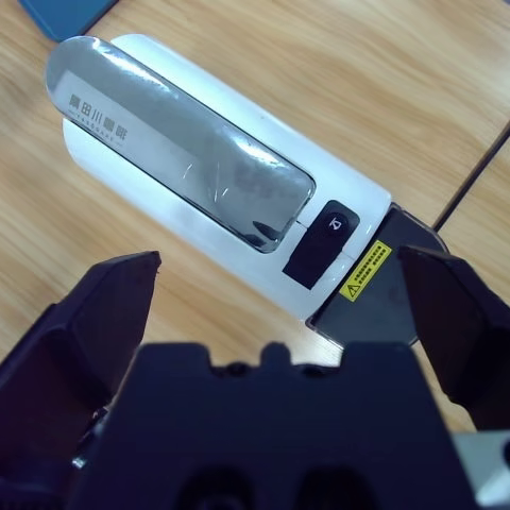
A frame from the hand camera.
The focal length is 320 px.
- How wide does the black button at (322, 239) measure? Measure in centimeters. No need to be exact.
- Around 2 centimeters
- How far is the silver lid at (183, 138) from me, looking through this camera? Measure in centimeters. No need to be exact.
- Around 17 centimeters
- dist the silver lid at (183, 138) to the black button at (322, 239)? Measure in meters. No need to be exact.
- Around 0.09 meters
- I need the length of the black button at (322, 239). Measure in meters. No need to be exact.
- Around 0.05 meters
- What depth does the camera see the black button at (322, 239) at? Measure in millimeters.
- Around 167 millimeters
